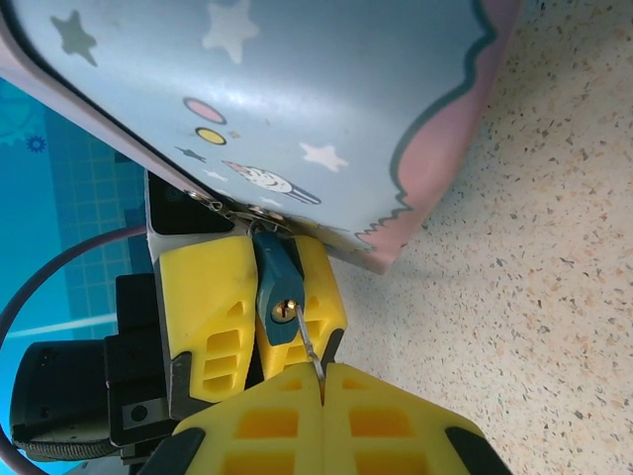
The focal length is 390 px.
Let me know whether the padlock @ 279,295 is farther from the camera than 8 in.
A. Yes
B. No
B

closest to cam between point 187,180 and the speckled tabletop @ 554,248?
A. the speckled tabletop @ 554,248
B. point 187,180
B

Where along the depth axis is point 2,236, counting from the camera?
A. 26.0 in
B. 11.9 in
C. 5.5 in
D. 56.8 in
A

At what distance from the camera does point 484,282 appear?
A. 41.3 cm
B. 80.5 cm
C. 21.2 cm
C

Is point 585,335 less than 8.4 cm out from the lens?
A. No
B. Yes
A

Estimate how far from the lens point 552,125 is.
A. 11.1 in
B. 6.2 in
B

